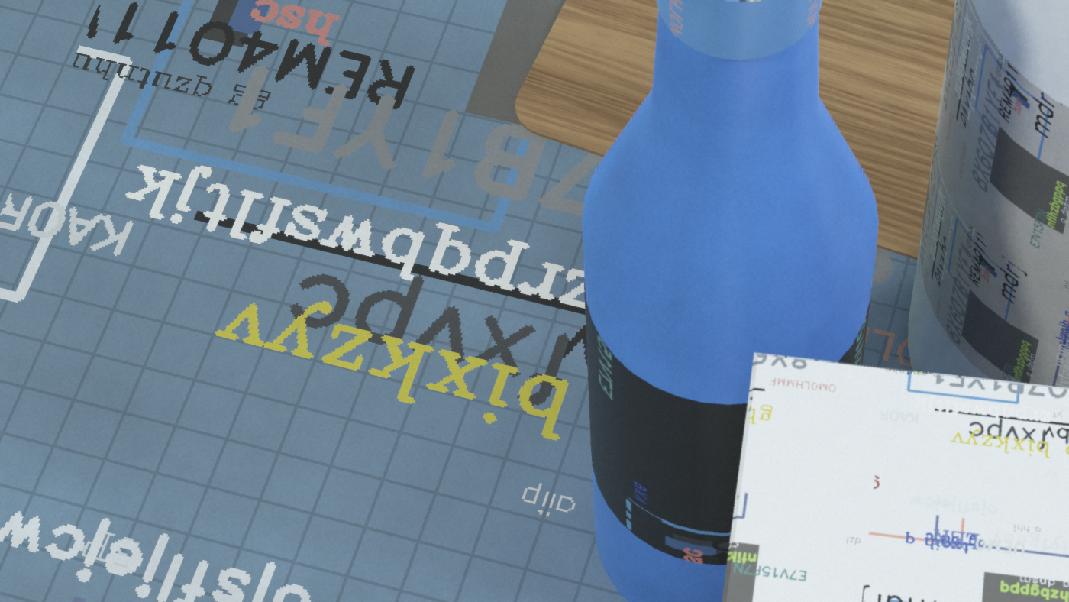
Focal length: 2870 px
Input: Please determine how far apart the spot at (x=955, y=268) and the spot at (x=970, y=89) are. Use cm.
Output: 6.4 centimetres
Input: Would you say the spot at (x=832, y=205) or the spot at (x=1023, y=371) is farther from the camera?
Output: the spot at (x=1023, y=371)
Input: Estimate how far from the lens the spot at (x=305, y=486) is. Use cm.
Output: 71.0 centimetres
Input: Measure how far the spot at (x=342, y=313) and the spot at (x=524, y=13) are from each other. Use cm.
Output: 10.5 centimetres
